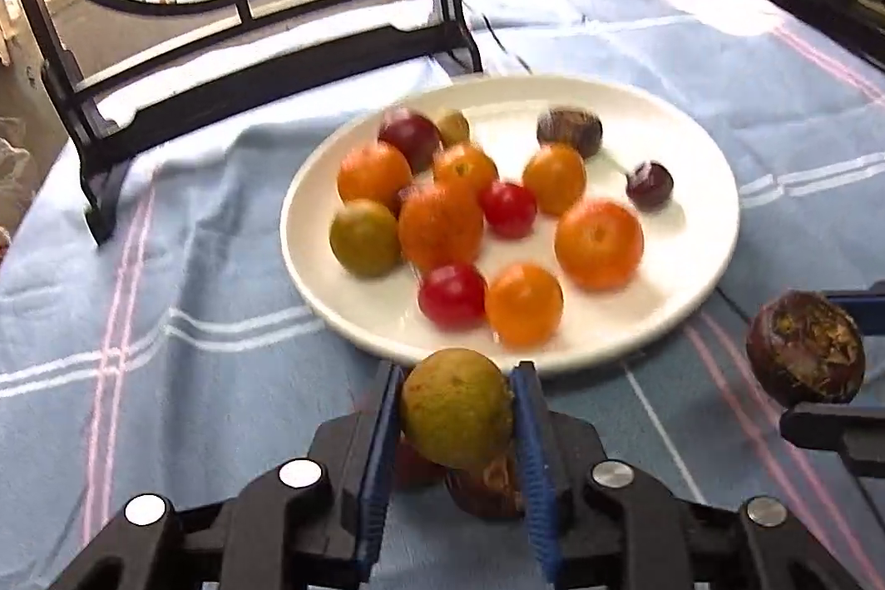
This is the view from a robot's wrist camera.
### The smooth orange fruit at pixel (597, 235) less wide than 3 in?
yes

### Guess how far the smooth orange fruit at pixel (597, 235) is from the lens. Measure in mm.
The camera is 228 mm from the smooth orange fruit at pixel (597, 235).

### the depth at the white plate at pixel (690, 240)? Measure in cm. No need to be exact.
Depth: 25 cm.

